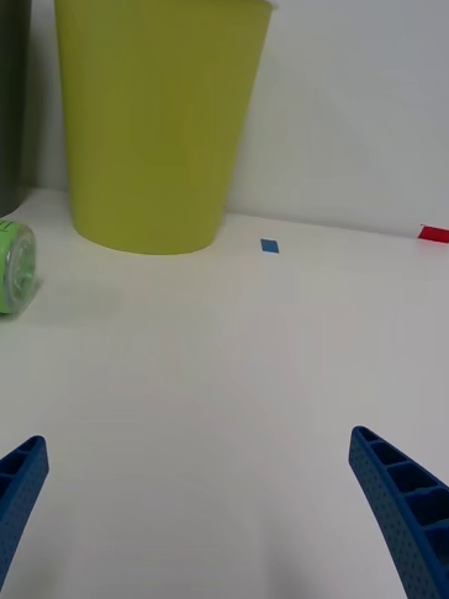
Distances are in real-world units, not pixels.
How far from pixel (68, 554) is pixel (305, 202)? 53.0 cm.
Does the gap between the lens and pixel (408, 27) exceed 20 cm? Yes.
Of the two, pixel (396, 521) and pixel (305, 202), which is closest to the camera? Pixel (396, 521).
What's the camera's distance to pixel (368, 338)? 39.6 cm.
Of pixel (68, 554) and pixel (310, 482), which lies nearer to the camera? Pixel (68, 554).
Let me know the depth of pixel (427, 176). 63.1 cm.
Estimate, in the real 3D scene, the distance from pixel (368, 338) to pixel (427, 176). 33.3 cm.
